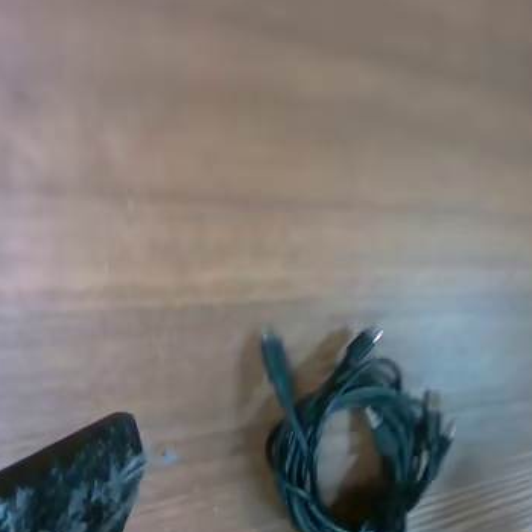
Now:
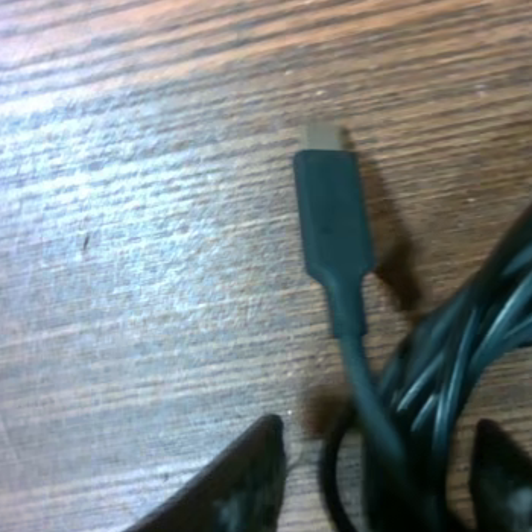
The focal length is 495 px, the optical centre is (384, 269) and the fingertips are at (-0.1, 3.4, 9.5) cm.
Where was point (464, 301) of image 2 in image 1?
[323, 391]
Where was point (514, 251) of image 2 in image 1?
[338, 376]
